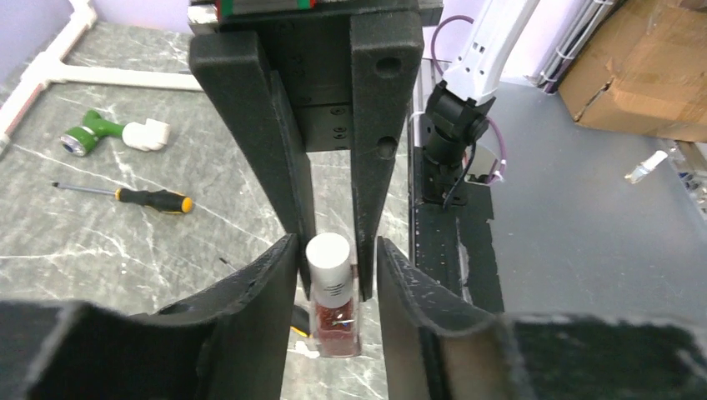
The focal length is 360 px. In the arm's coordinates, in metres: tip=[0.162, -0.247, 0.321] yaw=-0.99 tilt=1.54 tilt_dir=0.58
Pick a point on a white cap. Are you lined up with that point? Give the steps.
White cap: at (328, 252)
Going straight down, the gripper lands at: (325, 387)
Error right in the image: about -0.004 m
Error up in the image: about -0.012 m, ignoring height (the point only appears above the landing spot because of the viewpoint)
Image right, in the arm's axes = (cos(yaw), sin(yaw)) = (cos(-0.99), sin(-0.99)) = (0.549, -0.836)
Image up, in the arm's axes = (-sin(yaw), cos(yaw)) = (0.836, 0.549)
Move = error right * image right + error up * image up = -0.004 * (0.549, -0.836) + (-0.012) * (0.836, 0.549) = (-0.012, -0.003) m
New position = tip + move = (0.162, -0.247) + (-0.012, -0.003) = (0.150, -0.250) m
Length of the move = sqrt((-0.012)^2 + (-0.003)^2) = 0.012 m
Lined up (within 0.02 m)? 0.012 < 0.02, so yes
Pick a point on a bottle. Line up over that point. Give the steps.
Bottle: at (334, 299)
Going straight down, the gripper lands at: (325, 387)
Error right in the image: about -0.001 m
Error up in the image: about -0.022 m, ignoring height (the point only appears above the landing spot because of the viewpoint)
Image right, in the arm's axes = (cos(yaw), sin(yaw)) = (cos(-0.99), sin(-0.99)) = (0.549, -0.836)
Image up, in the arm's axes = (-sin(yaw), cos(yaw)) = (0.836, 0.549)
Move = error right * image right + error up * image up = -0.001 * (0.549, -0.836) + (-0.022) * (0.836, 0.549) = (-0.019, -0.011) m
New position = tip + move = (0.162, -0.247) + (-0.019, -0.011) = (0.143, -0.258) m
Length of the move = sqrt((-0.019)^2 + (-0.011)^2) = 0.022 m
Lined up before the move (within 0.02 m)? 0.022 >= 0.02, so no
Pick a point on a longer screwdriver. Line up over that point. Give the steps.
Longer screwdriver: at (167, 202)
Going straight down, the gripper lands at: (325, 387)
Error right in the image: about -0.223 m
Error up in the image: about 0.211 m
Image right, in the arm's axes = (cos(yaw), sin(yaw)) = (cos(-0.99), sin(-0.99)) = (0.549, -0.836)
Image up, in the arm's axes = (-sin(yaw), cos(yaw)) = (0.836, 0.549)
Move = error right * image right + error up * image up = -0.223 * (0.549, -0.836) + 0.211 * (0.836, 0.549) = (0.054, 0.302) m
New position = tip + move = (0.162, -0.247) + (0.054, 0.302) = (0.216, 0.055) m
Length of the move = sqrt(0.054^2 + 0.302^2) = 0.307 m
Lined up before the move (within 0.02 m)? 0.307 >= 0.02, so no
